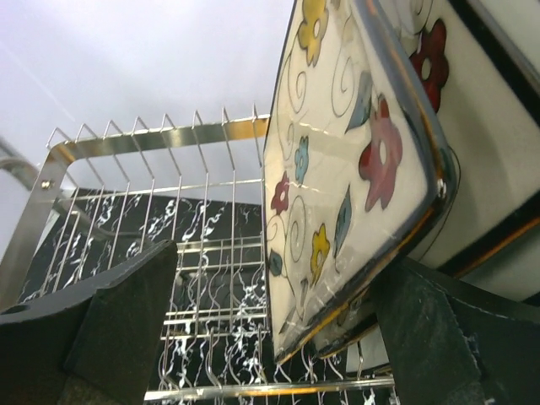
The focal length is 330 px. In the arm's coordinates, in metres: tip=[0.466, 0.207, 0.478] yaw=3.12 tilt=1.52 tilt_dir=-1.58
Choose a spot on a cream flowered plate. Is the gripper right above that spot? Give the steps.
Cream flowered plate: pixel (359, 168)
Going straight down, the gripper lands at: (287, 314)
Offset right in the picture ≈ 0.040 m
Offset up in the picture ≈ 0.017 m
Picture right, in the arm's axes = (cos(yaw), sin(yaw)) = (cos(3.12), sin(3.12)) = (-1.000, 0.022)
Picture up, in the arm's axes = (-sin(yaw), cos(yaw)) = (-0.022, -1.000)
Move = offset right * picture right + offset up * picture up = 0.040 * (-1.000, 0.022) + 0.017 * (-0.022, -1.000) = (-0.040, -0.016) m
Target = tip + move = (0.466, 0.207) + (-0.040, -0.016) = (0.426, 0.191) m
Distance to move = sqrt((-0.040)^2 + (-0.016)^2) = 0.043 m
Lined up (within 0.02 m)? 0.043 >= 0.02, so no
